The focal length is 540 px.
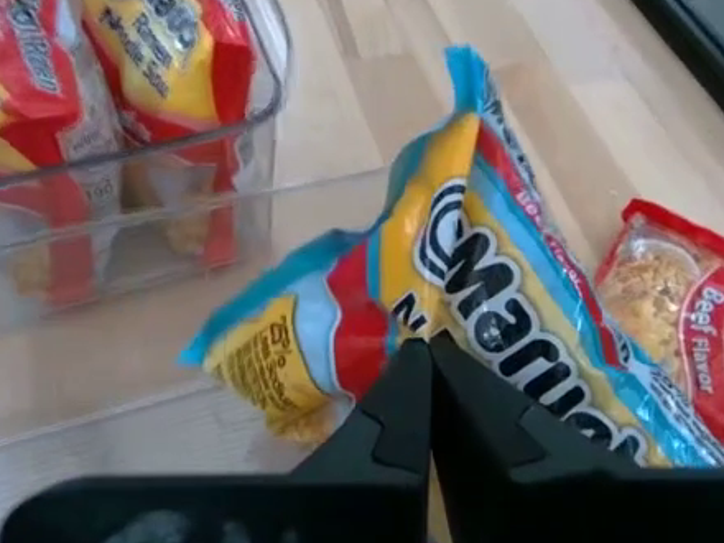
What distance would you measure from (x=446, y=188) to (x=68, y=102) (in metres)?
0.139

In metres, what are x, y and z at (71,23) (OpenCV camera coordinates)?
(-0.120, -0.102, 0.223)

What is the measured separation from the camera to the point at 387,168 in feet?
1.013

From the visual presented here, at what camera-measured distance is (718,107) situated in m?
0.357

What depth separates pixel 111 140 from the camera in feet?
0.693

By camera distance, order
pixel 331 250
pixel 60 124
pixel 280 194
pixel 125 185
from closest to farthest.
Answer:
1. pixel 331 250
2. pixel 60 124
3. pixel 125 185
4. pixel 280 194

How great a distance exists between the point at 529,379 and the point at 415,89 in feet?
0.904

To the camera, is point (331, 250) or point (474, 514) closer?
point (474, 514)

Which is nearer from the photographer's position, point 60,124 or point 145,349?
point 60,124

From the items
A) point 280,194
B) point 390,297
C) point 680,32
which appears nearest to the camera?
point 390,297

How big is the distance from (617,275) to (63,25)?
0.270 m

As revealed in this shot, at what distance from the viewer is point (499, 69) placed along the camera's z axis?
36.0 centimetres

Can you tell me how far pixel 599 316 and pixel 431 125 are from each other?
0.774 feet

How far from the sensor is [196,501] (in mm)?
34

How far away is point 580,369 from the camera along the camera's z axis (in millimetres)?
105

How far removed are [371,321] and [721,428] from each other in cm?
16.7

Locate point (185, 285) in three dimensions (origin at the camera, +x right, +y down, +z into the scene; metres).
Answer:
(-0.086, 0.007, 0.262)

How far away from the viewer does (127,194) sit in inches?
9.71

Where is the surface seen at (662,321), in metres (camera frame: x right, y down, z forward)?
(0.132, 0.022, 0.230)

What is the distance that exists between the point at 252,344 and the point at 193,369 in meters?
0.114

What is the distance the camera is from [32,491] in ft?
0.696

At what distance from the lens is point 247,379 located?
139 mm

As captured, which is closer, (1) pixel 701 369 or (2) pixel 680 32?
(1) pixel 701 369
